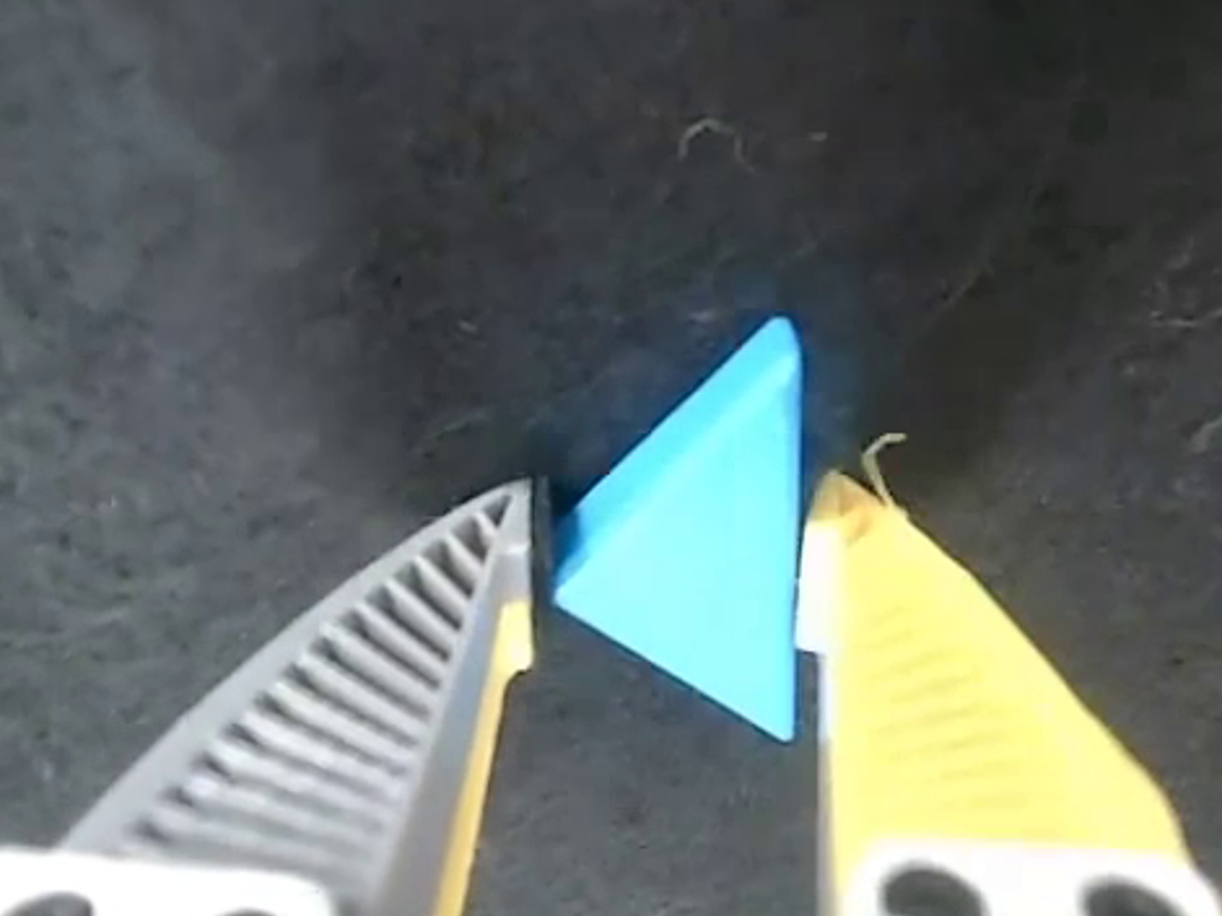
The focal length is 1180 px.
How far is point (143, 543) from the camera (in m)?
0.125
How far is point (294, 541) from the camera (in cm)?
12.7
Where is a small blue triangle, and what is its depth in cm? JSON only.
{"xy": [701, 535], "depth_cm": 12.5}
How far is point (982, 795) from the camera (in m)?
0.085
